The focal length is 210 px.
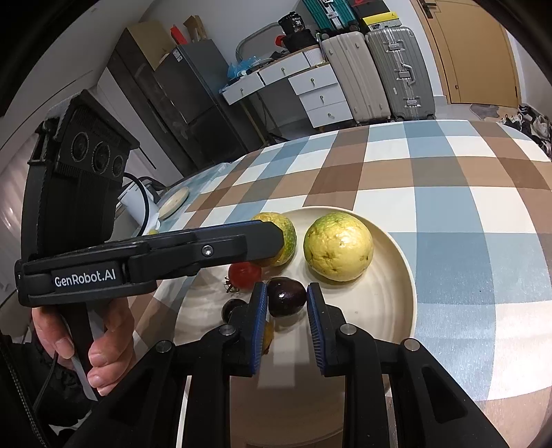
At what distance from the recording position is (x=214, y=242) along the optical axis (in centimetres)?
9.4

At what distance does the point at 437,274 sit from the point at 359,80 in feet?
5.056

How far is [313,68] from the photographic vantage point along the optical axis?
115.7cm

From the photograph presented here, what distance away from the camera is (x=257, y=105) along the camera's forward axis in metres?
1.890

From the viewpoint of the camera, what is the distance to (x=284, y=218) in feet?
0.607

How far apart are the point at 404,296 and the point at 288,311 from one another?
0.234 ft

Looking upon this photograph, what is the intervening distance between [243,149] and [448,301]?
2.127 metres

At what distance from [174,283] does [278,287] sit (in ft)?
0.724

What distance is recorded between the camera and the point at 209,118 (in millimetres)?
1742

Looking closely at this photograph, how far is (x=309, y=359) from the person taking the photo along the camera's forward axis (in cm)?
12.7

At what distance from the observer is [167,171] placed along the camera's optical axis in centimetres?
276.9

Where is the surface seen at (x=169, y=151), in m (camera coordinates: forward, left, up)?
(2.418, 1.597, 1.194)

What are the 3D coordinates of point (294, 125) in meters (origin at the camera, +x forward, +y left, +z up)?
(2.017, -0.092, 1.197)

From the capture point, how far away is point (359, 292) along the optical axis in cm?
14.4

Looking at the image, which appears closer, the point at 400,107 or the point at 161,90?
the point at 400,107

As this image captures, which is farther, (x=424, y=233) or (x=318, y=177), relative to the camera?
(x=318, y=177)

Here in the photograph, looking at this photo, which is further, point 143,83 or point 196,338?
point 143,83

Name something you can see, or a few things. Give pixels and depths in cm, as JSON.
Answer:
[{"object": "dark purple fruit", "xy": [285, 296], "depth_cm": 12.0}, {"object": "plate", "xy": [404, 275], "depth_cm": 11.5}]
